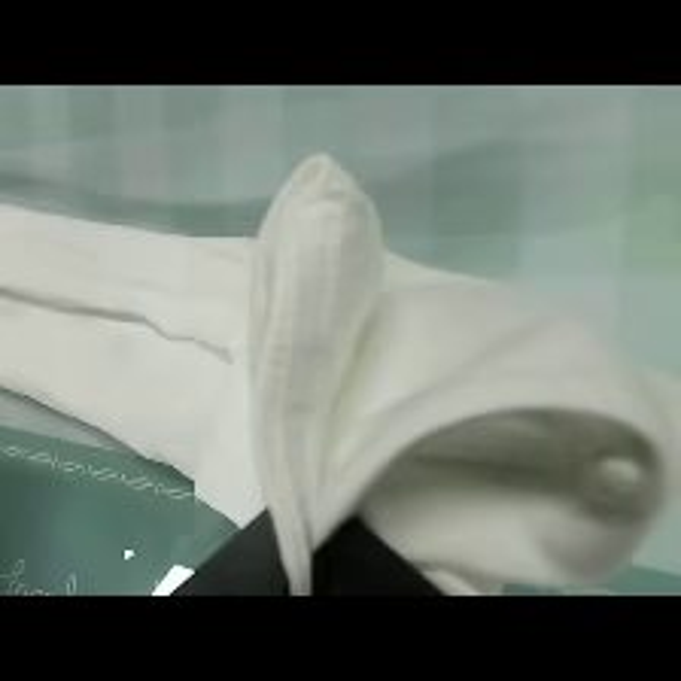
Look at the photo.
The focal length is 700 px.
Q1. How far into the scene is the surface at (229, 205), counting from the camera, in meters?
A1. I'd estimate 0.365 meters.

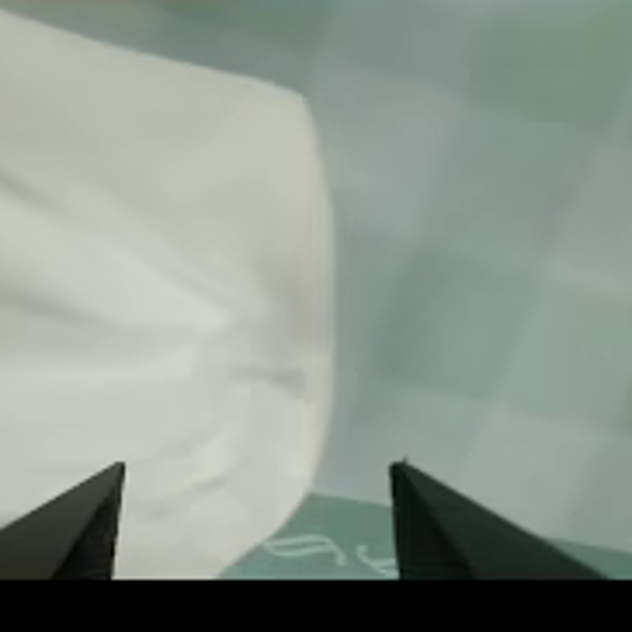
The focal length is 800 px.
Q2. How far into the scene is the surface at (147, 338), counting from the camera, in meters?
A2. I'd estimate 0.215 meters.

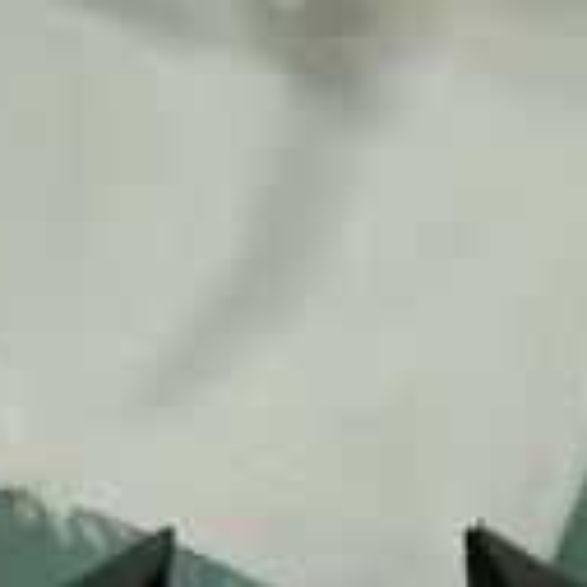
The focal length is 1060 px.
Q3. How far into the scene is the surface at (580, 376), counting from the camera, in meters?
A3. I'd estimate 0.242 meters.

